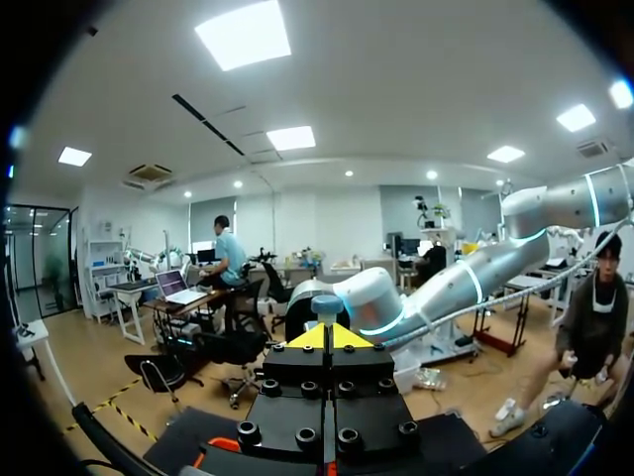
- Range to the spot at pixel (x=181, y=125)?
Options: 1.69 m | 1.05 m
- 1.69 m
- In the actual world, the spot at pixel (x=181, y=125) is how far from the spot at pixel (x=467, y=104)?
Options: 3.26 m | 2.24 m
- 3.26 m
- Can you tell how far the spot at pixel (x=427, y=178) is from the camera?
Options: 6.91 m | 4.37 m
- 4.37 m
